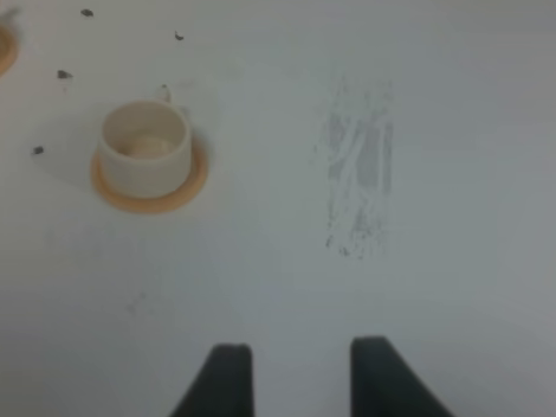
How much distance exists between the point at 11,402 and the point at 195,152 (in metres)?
0.192

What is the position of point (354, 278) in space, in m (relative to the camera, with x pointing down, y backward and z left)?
(0.042, -0.433, -0.046)

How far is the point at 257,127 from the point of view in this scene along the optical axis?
19.92 inches

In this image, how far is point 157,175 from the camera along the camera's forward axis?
0.434m

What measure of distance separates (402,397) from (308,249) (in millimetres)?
348

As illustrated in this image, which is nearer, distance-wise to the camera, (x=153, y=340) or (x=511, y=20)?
(x=153, y=340)

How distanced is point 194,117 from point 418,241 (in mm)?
177

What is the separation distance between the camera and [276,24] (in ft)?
1.906

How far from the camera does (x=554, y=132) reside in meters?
0.530

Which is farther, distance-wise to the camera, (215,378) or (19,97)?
(19,97)

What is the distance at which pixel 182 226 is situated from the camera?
445 mm

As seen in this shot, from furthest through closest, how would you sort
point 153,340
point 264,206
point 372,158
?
point 372,158
point 264,206
point 153,340

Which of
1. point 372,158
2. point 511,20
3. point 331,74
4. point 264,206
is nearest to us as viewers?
point 264,206

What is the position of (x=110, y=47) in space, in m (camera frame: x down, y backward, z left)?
(-0.122, -0.544, 0.127)

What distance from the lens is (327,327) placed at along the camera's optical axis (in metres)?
0.410

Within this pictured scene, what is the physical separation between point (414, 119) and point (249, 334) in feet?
0.710

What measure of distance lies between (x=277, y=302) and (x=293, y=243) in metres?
0.044

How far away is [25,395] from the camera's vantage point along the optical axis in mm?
371

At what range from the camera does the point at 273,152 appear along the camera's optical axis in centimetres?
49.2

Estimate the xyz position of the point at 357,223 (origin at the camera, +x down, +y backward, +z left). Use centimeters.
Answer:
(0.9, -46.0, -5.1)

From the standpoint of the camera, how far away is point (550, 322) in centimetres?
42.7

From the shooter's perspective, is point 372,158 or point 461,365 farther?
point 372,158

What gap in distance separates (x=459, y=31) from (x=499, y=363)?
0.300 meters
